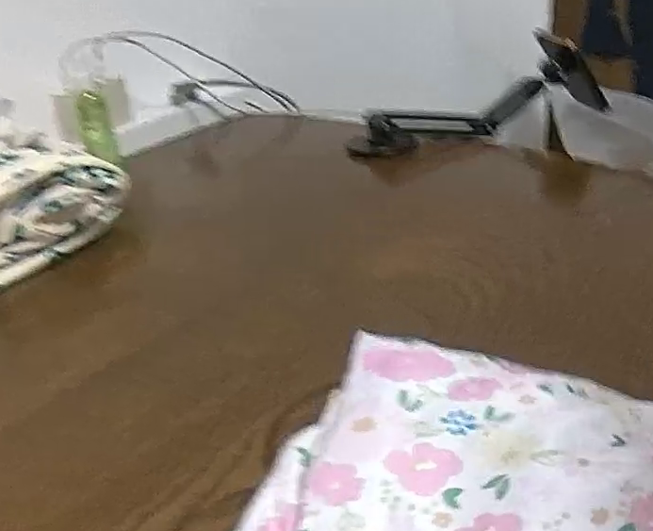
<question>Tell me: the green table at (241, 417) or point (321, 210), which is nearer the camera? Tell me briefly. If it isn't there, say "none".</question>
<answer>none</answer>
<question>how far is point (583, 212) from point (633, 475) in real life
[cm] Answer in a sentence.</question>
<answer>Point (583, 212) lies at a distance from point (633, 475) of about 29.1 cm.</answer>
<question>how far away is point (289, 361) from the camera in this shot
[cm] Tell me briefly.</question>
<answer>The camera sees point (289, 361) at a depth of 32.0 cm.</answer>
<question>Can you tell how far the floral garment at (504, 501) is from the camera, in cm? Answer in a sentence. If it isn't there, say "none".</question>
<answer>Measured from the camera, the floral garment at (504, 501) is 16.8 cm away.</answer>
